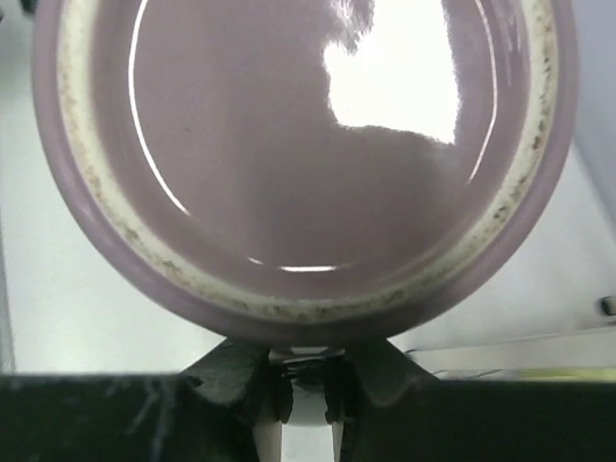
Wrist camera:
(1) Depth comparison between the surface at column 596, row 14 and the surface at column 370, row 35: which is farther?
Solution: surface at column 596, row 14
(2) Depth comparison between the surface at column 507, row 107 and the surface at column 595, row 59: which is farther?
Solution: surface at column 595, row 59
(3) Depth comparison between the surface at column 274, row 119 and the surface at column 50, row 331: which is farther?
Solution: surface at column 50, row 331
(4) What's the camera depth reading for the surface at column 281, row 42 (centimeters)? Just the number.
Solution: 6.9
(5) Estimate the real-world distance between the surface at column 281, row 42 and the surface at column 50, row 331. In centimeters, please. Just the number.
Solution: 46.7
